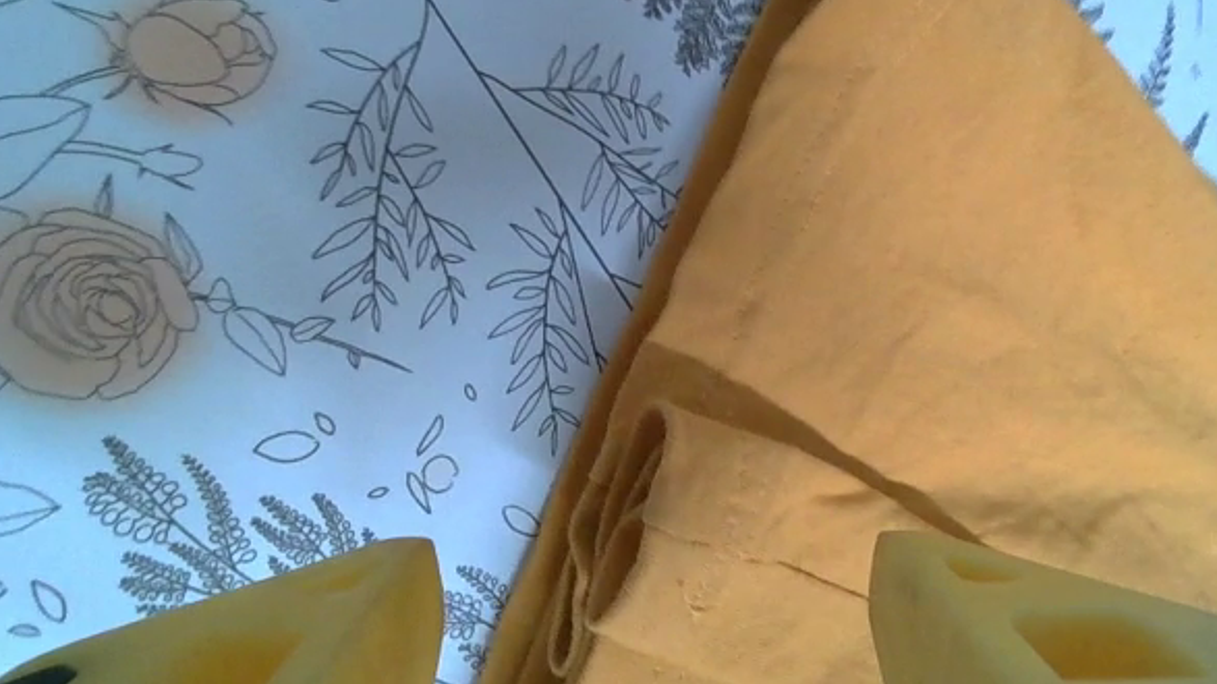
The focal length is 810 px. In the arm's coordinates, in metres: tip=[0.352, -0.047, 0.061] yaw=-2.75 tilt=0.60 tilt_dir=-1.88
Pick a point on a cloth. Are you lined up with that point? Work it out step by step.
Cloth: pixel (954, 299)
Where the gripper would land if it went straight down: (548, 480)
Gap right in the picture ≈ 0.074 m
Gap up in the picture ≈ 0.029 m
Picture right, in the arm's axes = (cos(yaw), sin(yaw)) = (cos(-2.75), sin(-2.75)) = (-0.924, -0.382)
Picture up, in the arm's axes = (-sin(yaw), cos(yaw)) = (0.382, -0.924)
Move = gap right · picture right + gap up · picture up = 0.074 · (-0.924, -0.382) + 0.029 · (0.382, -0.924) = (-0.057, -0.055) m
Goal = tip + move = (0.352, -0.047) + (-0.057, -0.055) = (0.295, -0.102) m
Length of the move = √((-0.057)² + (-0.055)²) = 0.079 m
Lined up (within 0.02 m)? 0.079 ≥ 0.02, so no
